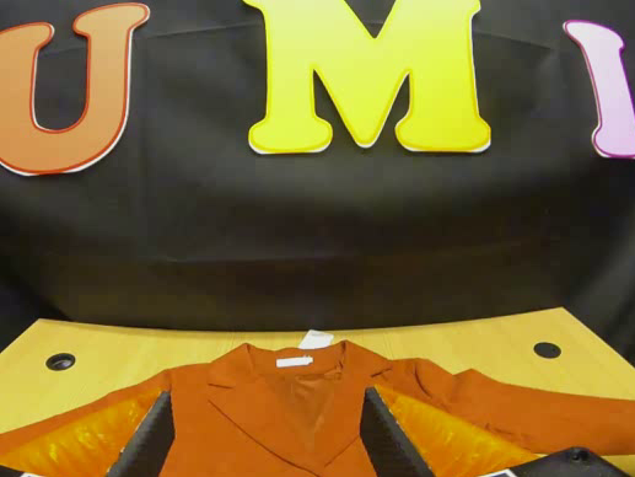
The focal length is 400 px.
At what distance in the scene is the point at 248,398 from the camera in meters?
0.445

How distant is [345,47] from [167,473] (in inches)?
23.91

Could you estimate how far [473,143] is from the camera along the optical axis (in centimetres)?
50.6

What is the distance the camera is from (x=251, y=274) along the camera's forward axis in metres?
0.576

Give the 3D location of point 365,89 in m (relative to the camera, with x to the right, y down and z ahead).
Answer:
(0.066, -0.218, 0.474)

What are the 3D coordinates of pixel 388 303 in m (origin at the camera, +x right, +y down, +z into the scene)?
(0.113, 0.114, 0.603)

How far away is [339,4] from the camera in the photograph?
1.453 feet

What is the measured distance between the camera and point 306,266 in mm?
575

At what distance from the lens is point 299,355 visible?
1.755 feet

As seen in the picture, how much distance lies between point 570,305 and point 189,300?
0.687 meters

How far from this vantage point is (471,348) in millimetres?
548

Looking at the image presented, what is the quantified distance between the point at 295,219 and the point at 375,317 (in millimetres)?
224

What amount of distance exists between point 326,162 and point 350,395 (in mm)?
337

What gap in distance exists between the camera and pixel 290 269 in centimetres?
57.7

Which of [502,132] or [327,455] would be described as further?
[502,132]

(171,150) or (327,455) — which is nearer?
(327,455)

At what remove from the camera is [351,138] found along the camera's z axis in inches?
19.58

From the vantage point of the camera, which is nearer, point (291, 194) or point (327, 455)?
point (327, 455)

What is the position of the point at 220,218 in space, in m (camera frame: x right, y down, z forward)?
(-0.134, -0.032, 0.532)

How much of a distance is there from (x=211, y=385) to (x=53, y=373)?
25.4 cm

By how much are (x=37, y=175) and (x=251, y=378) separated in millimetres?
472
